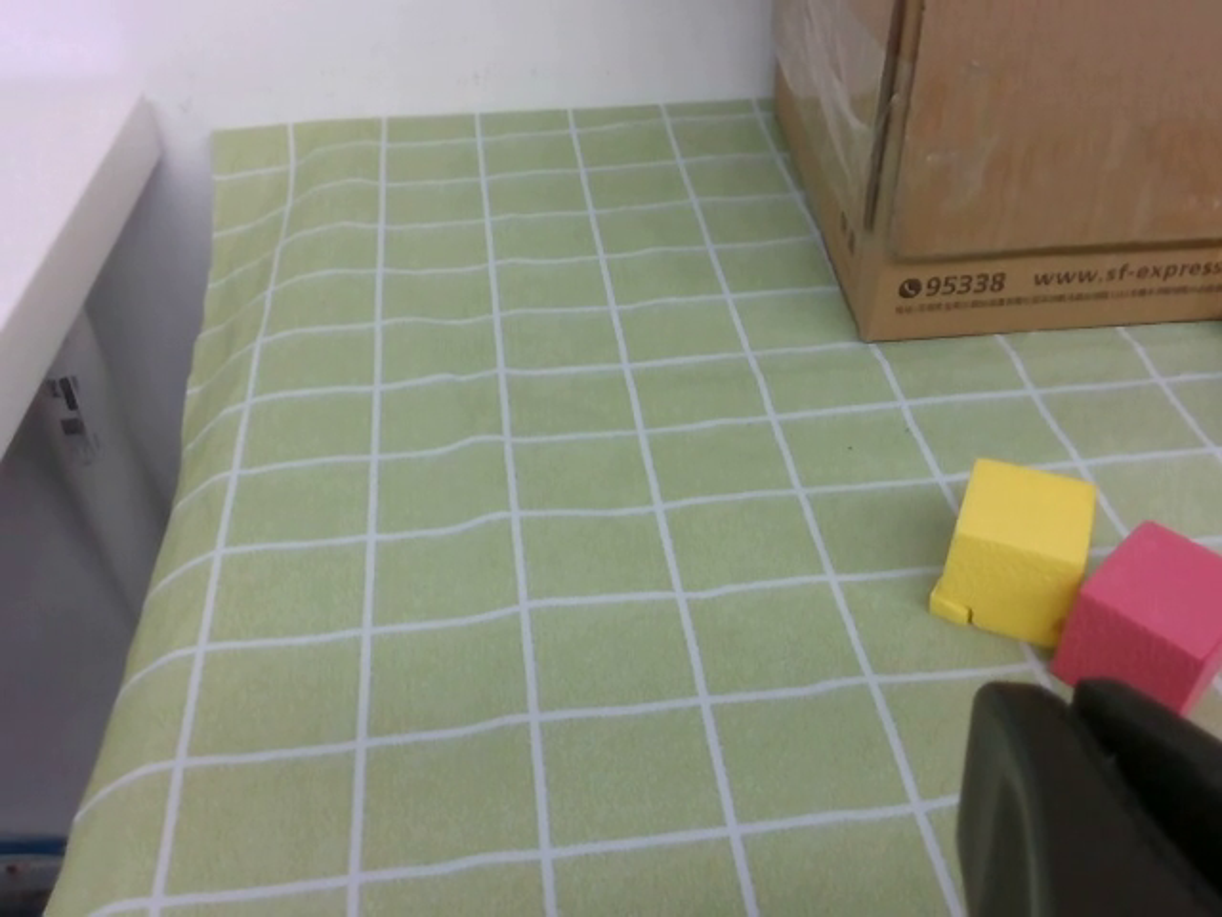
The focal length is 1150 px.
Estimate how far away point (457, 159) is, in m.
0.604
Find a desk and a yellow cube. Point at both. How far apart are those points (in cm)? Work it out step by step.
Desk: at (480, 575), depth ≈ 38.1 cm
Yellow cube: at (1016, 547), depth ≈ 33.7 cm
Difference across the image ≈ 16.2 cm
Depth difference = 38.1 - 33.7 = 4.4 cm
Total distance = sqrt(difference across the image^2 + depth difference^2) = sqrt(16.2^2 + 4.4^2) = 16.8 cm
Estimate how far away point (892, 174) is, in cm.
42.0
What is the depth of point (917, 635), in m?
0.358
